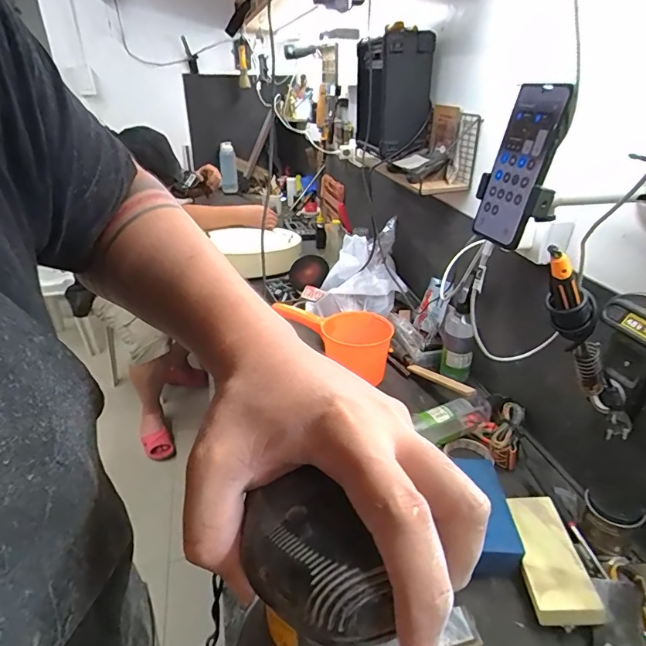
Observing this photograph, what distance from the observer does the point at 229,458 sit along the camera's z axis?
194mm

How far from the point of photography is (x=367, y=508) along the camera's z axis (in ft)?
0.532

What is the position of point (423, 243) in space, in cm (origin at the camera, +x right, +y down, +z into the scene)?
(26.7, -21.1, 116.3)

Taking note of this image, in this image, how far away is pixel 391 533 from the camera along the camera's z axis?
151 millimetres

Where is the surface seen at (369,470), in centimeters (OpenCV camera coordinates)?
(1.8, 5.6, 16.5)

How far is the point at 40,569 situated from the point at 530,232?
78.1cm

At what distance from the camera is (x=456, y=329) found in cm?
92.6

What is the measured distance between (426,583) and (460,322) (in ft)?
2.692

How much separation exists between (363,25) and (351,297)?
0.833 metres

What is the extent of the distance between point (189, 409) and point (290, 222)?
3.199 feet

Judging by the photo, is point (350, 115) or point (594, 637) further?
point (350, 115)

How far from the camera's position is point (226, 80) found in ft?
7.912

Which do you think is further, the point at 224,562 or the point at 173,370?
the point at 173,370

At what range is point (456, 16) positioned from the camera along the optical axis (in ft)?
3.296

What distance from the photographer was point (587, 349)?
556mm

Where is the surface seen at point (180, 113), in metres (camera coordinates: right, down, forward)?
(-0.807, -1.187, 2.466)

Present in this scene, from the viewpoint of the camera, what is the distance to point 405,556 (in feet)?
0.482

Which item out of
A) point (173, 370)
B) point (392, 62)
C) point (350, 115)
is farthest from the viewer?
point (173, 370)

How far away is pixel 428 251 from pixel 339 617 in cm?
109.6

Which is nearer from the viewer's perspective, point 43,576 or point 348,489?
point 348,489

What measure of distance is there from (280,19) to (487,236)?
3.740 feet

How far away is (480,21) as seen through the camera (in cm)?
88.4

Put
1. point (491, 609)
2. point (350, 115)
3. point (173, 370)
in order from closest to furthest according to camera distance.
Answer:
point (491, 609) → point (350, 115) → point (173, 370)
